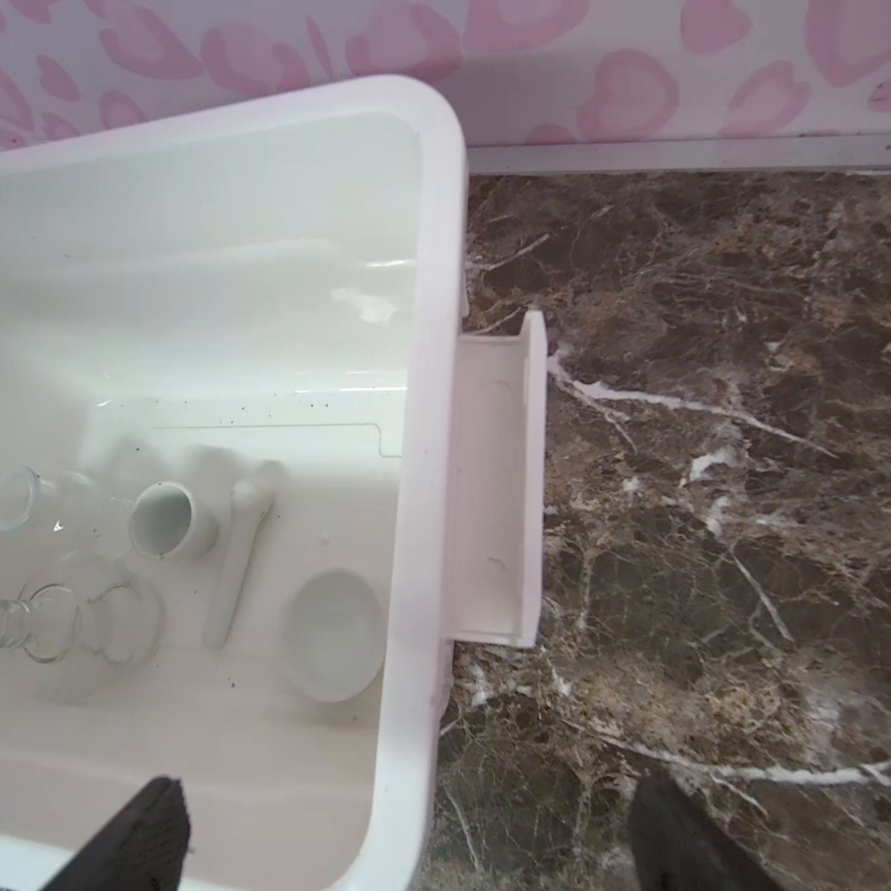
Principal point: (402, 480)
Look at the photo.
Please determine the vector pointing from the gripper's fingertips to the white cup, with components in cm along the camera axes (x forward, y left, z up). [23.3, 13.7, 3.7]
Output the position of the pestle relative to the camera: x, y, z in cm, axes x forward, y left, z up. [33.4, 9.1, 0.0]
